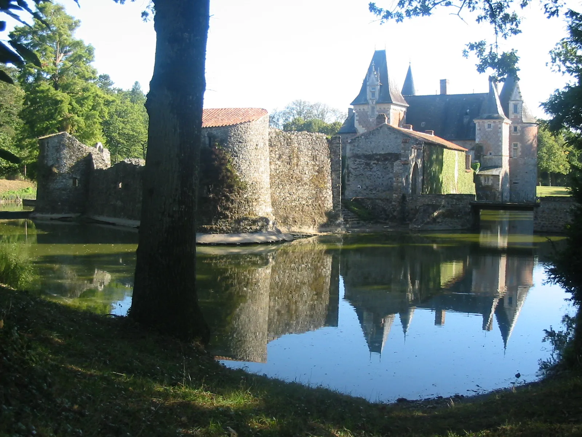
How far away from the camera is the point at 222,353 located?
26.7ft

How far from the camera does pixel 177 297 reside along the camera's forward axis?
7004 millimetres

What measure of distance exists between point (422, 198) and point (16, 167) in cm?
2358

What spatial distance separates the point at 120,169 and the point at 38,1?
2518cm

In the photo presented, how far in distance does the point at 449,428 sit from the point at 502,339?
4784mm

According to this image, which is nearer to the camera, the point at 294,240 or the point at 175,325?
the point at 175,325

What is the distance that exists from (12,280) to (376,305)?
664cm

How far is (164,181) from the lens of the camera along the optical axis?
691 centimetres

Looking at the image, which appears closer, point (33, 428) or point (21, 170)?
point (33, 428)

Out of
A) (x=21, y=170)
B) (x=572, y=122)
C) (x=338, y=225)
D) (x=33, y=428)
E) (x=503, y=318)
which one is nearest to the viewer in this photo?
(x=33, y=428)

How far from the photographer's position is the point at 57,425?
3.68 m

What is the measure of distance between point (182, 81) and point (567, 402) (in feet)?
17.0

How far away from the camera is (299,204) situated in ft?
89.5

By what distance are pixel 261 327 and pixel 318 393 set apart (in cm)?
404

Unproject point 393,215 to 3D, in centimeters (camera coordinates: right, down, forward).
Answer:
(534, -18, 3102)

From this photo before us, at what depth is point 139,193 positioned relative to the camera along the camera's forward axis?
86.8ft

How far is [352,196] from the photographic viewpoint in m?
34.9

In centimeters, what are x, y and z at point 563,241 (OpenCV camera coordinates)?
(1029, 86, 2242)

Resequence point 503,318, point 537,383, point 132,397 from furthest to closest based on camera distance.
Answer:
point 503,318 > point 537,383 > point 132,397

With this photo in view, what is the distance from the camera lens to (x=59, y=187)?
97.6 feet

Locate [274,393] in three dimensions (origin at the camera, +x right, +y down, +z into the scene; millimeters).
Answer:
(-155, 1670, 5684)

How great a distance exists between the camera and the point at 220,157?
22531mm

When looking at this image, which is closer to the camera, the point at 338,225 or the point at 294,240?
the point at 294,240
